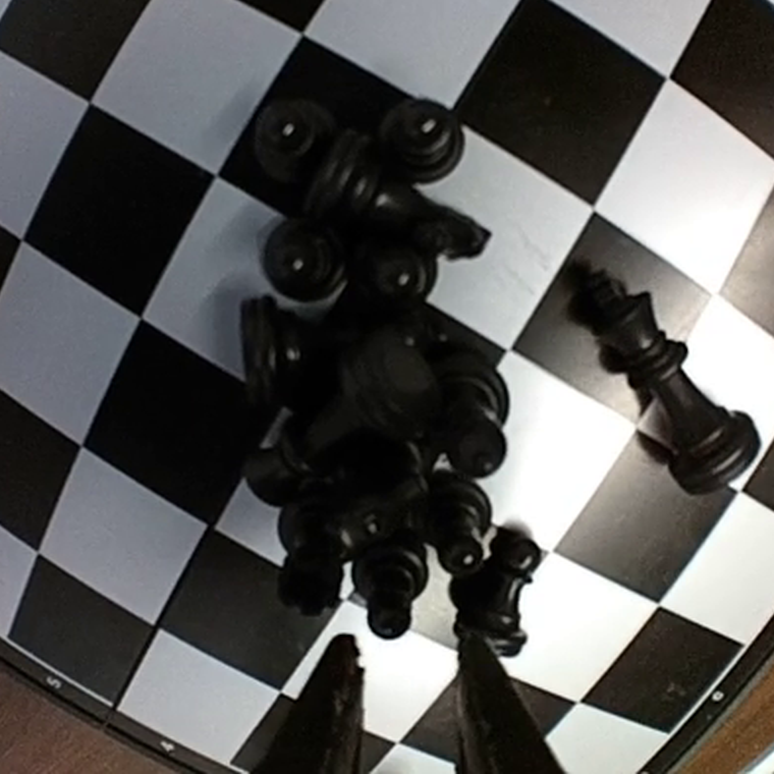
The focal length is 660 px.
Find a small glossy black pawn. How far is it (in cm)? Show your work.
Position in the image: (354, 193)
Opposite edges: (317, 170), (478, 224)
Apparent span = √((478 - 317)² + (224 - 170)²) = 170 px
Actual span ≈ 2.9 cm
Distance from the camera = focal length · actual span / apparent span = 660 · 2.9 / 170 = 11.3 cm
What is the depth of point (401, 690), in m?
0.136
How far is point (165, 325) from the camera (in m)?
0.124
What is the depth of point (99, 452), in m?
0.127
